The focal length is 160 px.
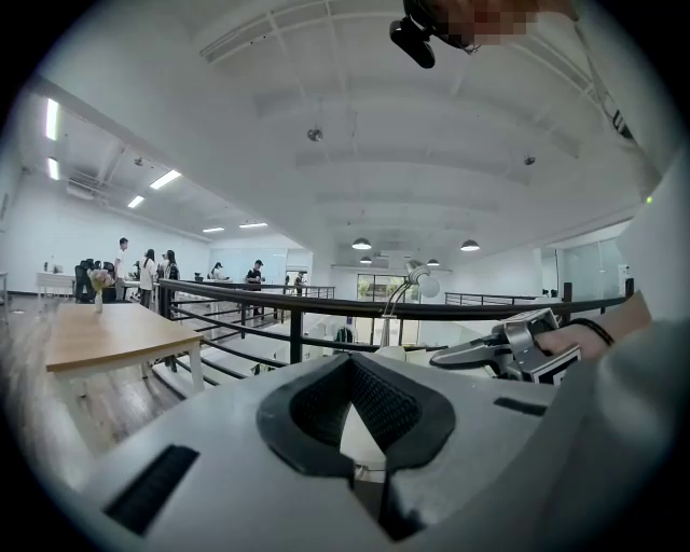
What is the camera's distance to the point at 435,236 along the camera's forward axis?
19.137 feet

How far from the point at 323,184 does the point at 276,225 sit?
1678 millimetres

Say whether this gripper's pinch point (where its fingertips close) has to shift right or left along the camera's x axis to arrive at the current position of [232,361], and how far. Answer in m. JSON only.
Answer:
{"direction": "left", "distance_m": 1.501}

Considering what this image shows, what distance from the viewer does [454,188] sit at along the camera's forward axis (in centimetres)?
336.7

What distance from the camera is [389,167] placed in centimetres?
312.7

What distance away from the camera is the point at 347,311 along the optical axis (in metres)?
0.798

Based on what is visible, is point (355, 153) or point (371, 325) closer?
point (355, 153)

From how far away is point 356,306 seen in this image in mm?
794

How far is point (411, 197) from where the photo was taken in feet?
13.379

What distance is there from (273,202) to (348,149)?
1.818 metres

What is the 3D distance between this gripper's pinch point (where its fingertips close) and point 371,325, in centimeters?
829.1

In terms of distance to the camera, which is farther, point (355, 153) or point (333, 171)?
point (333, 171)

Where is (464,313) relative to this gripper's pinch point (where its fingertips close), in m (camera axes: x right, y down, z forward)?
(0.590, 0.142, 0.601)

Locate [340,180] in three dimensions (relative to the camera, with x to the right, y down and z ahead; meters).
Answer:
(-0.151, -2.317, 3.665)

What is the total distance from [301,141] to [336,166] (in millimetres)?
960

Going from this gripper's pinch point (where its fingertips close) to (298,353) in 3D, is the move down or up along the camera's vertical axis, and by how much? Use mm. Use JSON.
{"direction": "down", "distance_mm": 382}

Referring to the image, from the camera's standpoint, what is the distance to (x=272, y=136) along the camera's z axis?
2239mm

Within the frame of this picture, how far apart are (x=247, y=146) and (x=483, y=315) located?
340.7 centimetres

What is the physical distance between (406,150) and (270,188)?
9.060 ft

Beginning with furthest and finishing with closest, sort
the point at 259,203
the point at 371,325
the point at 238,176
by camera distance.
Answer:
the point at 371,325 > the point at 259,203 > the point at 238,176

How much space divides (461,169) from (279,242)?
570.3cm

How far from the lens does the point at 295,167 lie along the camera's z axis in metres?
3.197

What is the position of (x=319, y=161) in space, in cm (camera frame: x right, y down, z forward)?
(-56.5, -241.9, 302.6)

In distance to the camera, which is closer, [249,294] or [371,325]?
[249,294]

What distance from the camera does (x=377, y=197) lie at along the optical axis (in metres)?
4.225

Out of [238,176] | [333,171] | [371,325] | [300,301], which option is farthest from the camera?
[371,325]

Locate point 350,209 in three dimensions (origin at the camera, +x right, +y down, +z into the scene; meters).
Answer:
(0.142, -2.005, 4.793)
